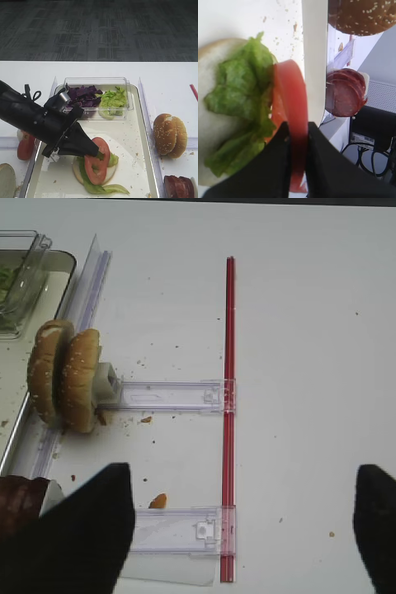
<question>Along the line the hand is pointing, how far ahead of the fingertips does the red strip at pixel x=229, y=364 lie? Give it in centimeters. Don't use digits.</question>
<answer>twenty-nine centimetres</answer>
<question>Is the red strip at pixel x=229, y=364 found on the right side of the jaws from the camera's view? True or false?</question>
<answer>false</answer>
